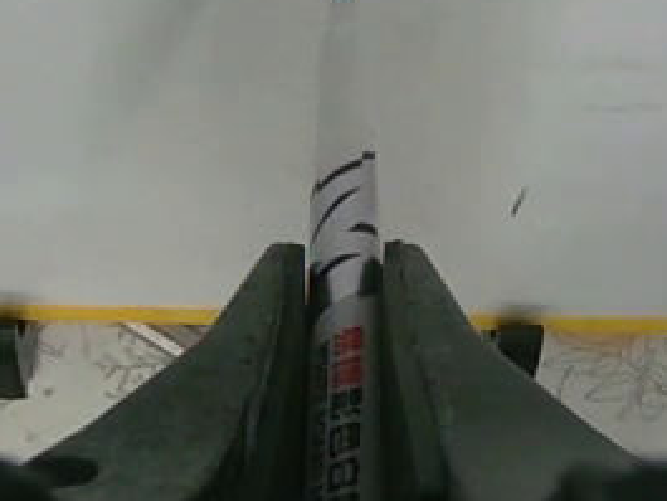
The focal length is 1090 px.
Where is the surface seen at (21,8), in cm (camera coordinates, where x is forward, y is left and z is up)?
(24.3, 7.1, 5.5)

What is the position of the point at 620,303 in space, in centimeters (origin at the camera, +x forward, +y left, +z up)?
(32.4, -8.5, -1.5)

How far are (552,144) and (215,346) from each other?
0.183m

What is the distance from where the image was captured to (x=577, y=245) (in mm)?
304

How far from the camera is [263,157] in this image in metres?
0.281

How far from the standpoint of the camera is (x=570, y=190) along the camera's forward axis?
28.6cm

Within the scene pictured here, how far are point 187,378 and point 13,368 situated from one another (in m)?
0.244

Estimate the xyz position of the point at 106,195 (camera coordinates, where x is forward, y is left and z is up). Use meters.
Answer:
(0.291, 0.060, 0.015)

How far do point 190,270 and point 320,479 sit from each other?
0.208m

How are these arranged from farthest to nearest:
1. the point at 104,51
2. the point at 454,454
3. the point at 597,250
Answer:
the point at 597,250
the point at 104,51
the point at 454,454

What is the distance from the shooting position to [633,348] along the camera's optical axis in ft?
1.162

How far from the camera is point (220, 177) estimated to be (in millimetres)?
286

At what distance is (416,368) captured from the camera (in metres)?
0.101

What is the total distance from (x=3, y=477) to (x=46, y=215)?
27.0 centimetres

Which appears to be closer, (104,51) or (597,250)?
(104,51)

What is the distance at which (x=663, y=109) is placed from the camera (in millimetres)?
263

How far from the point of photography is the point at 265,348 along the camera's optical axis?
0.106 metres

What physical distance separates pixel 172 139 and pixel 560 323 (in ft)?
0.437

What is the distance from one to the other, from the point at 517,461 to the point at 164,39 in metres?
0.189

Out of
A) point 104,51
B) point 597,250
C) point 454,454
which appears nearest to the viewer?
point 454,454

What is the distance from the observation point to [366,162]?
154 mm
